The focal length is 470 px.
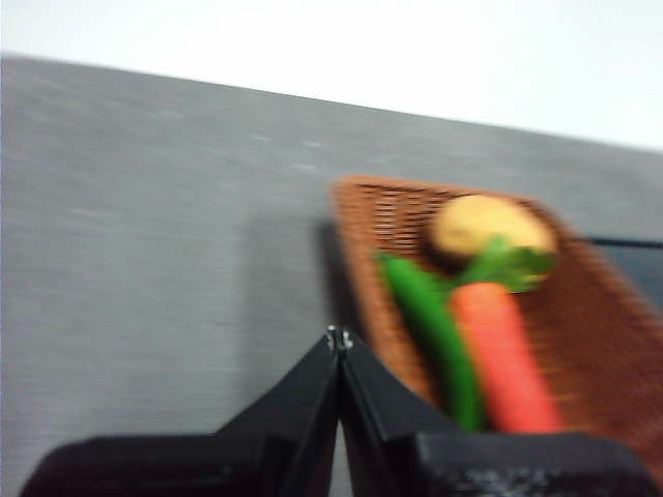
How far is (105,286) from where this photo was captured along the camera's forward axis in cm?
30.0

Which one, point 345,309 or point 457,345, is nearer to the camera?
point 457,345

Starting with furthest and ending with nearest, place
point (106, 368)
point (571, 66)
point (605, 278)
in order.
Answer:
point (571, 66) > point (605, 278) > point (106, 368)

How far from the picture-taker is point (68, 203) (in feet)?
1.192

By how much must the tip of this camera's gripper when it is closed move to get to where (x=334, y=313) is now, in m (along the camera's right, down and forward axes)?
(-0.004, 0.018, 0.199)

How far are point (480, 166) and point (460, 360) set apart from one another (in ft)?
1.511

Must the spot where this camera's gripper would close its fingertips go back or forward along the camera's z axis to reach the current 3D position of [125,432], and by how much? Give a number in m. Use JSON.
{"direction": "forward", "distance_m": 0.092}

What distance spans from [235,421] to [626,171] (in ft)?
3.005

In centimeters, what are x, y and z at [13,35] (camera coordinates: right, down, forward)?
(-42.8, -28.1, 61.6)

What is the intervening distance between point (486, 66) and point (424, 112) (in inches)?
4.78

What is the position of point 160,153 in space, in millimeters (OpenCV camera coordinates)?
(-177, -95, 467)

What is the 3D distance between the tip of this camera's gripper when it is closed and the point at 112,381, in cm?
16.8

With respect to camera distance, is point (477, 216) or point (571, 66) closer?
point (477, 216)

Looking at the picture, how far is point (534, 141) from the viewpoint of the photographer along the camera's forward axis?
0.849 m

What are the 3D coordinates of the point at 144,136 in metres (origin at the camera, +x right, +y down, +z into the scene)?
(-0.203, -0.118, 0.493)

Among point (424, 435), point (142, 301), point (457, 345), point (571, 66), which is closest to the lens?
point (424, 435)

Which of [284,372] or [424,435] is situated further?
[284,372]

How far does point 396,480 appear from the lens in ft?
0.218

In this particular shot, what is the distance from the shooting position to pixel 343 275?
0.371 metres

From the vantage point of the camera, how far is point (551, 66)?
2.642 feet

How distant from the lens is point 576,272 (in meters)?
0.346

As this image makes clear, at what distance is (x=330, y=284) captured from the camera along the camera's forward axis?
35.8 cm

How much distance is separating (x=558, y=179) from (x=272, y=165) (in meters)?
0.441

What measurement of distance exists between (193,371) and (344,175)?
322 millimetres

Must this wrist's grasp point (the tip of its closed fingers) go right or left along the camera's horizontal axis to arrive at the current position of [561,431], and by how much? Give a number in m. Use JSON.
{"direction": "right", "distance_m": 0.130}

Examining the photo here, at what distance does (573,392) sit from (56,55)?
28.59 inches

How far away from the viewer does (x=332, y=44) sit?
0.710 m
